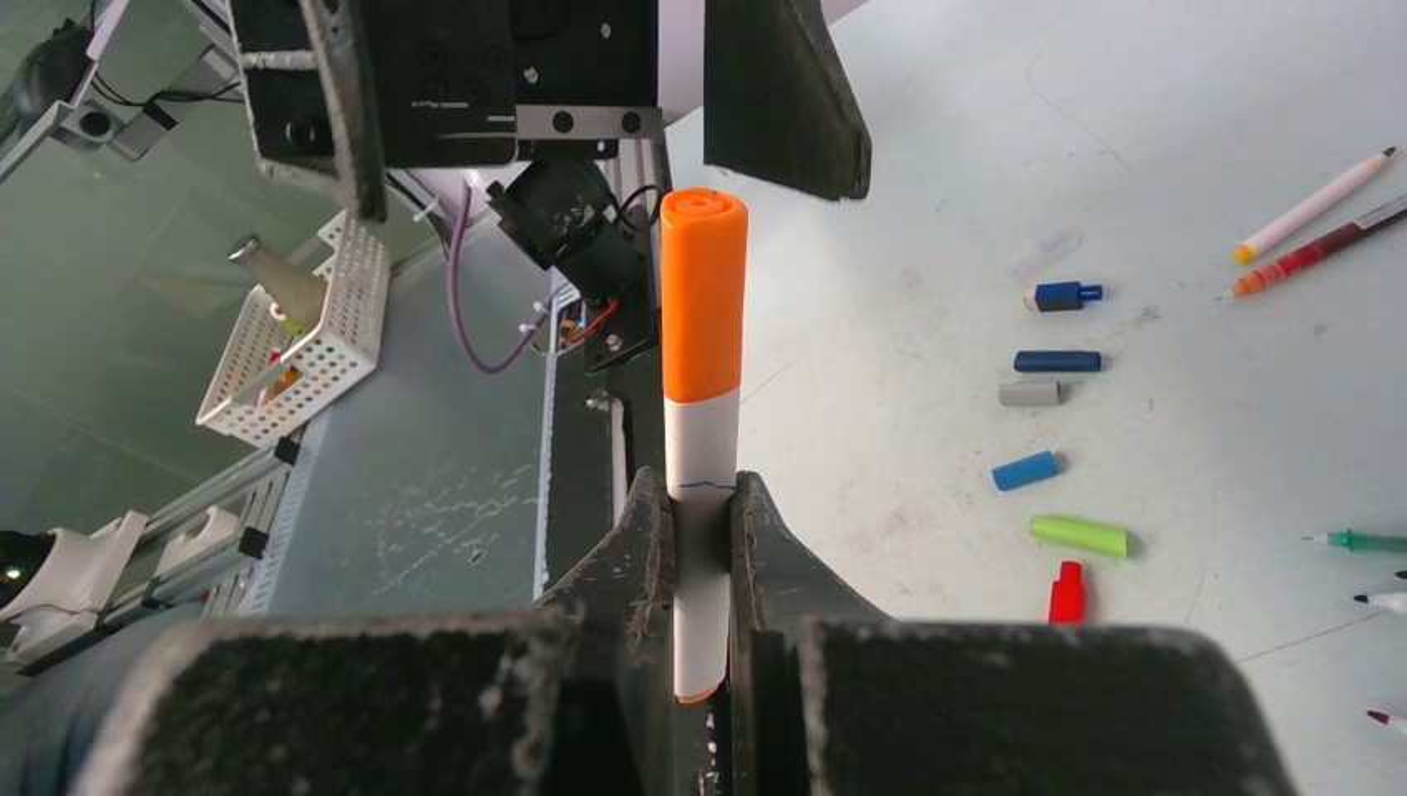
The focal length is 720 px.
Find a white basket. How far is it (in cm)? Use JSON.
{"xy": [334, 352], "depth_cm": 79.9}
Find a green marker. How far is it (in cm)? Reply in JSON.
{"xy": [1351, 539], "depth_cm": 27.4}
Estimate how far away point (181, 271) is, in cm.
125.0
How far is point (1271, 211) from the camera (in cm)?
37.2
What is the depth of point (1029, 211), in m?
0.46
